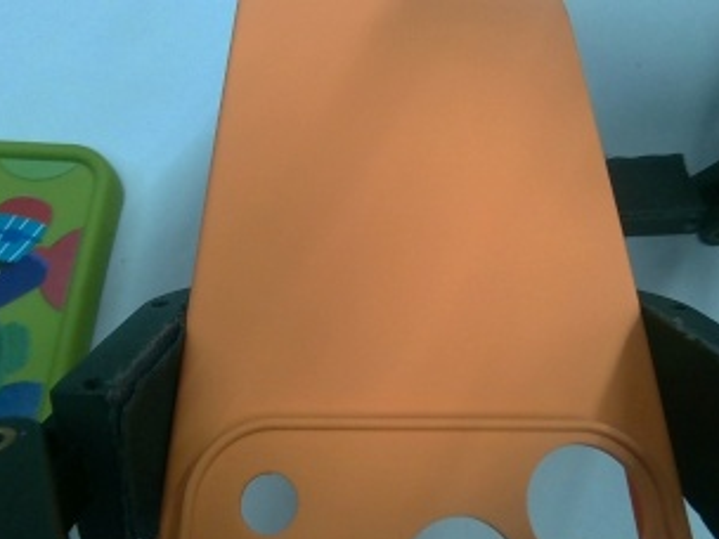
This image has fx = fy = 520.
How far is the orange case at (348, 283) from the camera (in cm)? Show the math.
Real span ≈ 6.7 cm
Edges: (195, 283), (632, 283)
Span in pixels = 632 − 195 = 437 px
Distance = focal length × real span / span in pixels = 520 × 6.7 / 437 = 8.0 cm
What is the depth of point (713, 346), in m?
0.067
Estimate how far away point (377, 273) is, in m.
0.077
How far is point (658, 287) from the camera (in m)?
0.186
